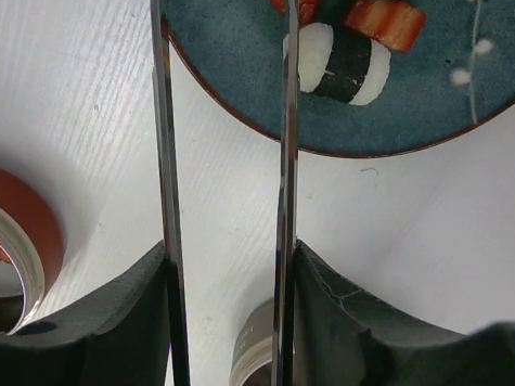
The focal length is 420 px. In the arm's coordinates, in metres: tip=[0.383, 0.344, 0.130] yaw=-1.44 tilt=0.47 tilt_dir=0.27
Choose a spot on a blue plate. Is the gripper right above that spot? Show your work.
Blue plate: at (445, 89)
Where the gripper would land: (245, 145)
Gap right in the image: about 0.103 m
Gap up in the image: about 0.039 m
Image right, in the arm's axes = (cos(yaw), sin(yaw)) = (cos(-1.44), sin(-1.44)) = (0.130, -0.991)
Image up, in the arm's axes = (-sin(yaw), cos(yaw)) = (0.991, 0.130)
Move = gap right * image right + gap up * image up = 0.103 * (0.130, -0.991) + 0.039 * (0.991, 0.130) = (0.052, -0.097) m
Goal = tip + move = (0.383, 0.344) + (0.052, -0.097) = (0.435, 0.247) m
Length of the move = sqrt(0.052^2 + (-0.097)^2) = 0.110 m
Lined up (within 0.02 m)? 0.110 >= 0.02, so no
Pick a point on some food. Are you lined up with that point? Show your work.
Food: at (391, 22)
Where the gripper would land: (245, 145)
Gap right in the image: about 0.068 m
Gap up in the image: about 0.071 m
Image right, in the arm's axes = (cos(yaw), sin(yaw)) = (cos(-1.44), sin(-1.44)) = (0.130, -0.991)
Image up, in the arm's axes = (-sin(yaw), cos(yaw)) = (0.991, 0.130)
Move = gap right * image right + gap up * image up = 0.068 * (0.130, -0.991) + 0.071 * (0.991, 0.130) = (0.079, -0.058) m
Goal = tip + move = (0.383, 0.344) + (0.079, -0.058) = (0.462, 0.286) m
Length of the move = sqrt(0.079^2 + (-0.058)^2) = 0.098 m
Lined up (within 0.02 m)? 0.098 >= 0.02, so no
